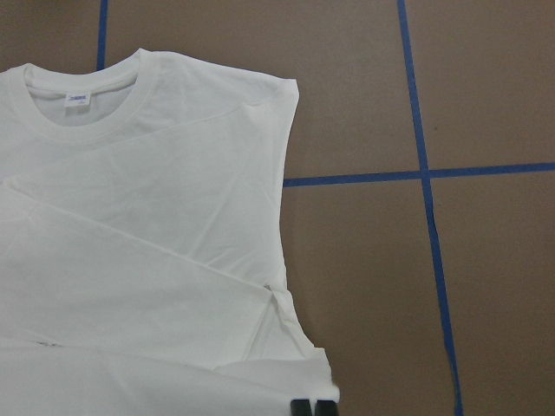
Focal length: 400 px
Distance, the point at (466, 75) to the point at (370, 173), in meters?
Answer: 0.181 m.
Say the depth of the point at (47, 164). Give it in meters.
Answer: 0.486 m.
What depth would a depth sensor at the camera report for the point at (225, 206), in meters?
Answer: 0.466 m.
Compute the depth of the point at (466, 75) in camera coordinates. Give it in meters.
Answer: 0.505 m.
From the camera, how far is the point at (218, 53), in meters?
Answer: 0.518 m.
